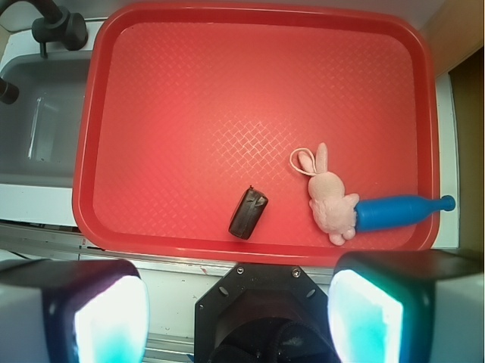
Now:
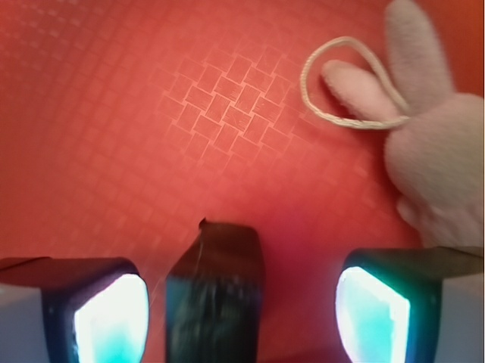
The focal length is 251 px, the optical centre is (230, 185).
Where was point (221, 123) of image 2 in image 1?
[263, 157]
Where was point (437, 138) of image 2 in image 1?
[319, 180]
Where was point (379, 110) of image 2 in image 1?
[309, 170]
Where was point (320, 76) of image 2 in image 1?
[297, 155]
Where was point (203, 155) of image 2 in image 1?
[254, 165]
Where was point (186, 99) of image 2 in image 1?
[254, 146]
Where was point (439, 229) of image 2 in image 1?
[315, 207]
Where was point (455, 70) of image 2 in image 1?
[342, 166]
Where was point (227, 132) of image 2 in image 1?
[264, 161]
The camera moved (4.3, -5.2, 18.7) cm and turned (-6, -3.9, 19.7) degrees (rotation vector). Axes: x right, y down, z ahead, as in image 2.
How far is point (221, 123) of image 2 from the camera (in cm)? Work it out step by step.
Same point in image 1: (263, 157)
Lens distortion: small
With the camera's turn undone = (263, 157) rotated by (6, 3.9, -19.7) degrees = (265, 117)
Parallax in x = 265 - 221 = 44 px
Pixels from centre = 265 - 230 = 35 px
Depth = (focal length × move right - pixels from centre × move ahead) / parallax = (251 × 4.3 - 35 × 18.7) / 44 = (1079.3 - 654.5) / 44 = 424.8 / 44 = 9.7 cm
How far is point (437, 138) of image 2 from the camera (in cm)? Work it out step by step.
Same point in image 1: (319, 180)
Lens distortion: too large to triangulate
Depth ≈ 6.2 cm
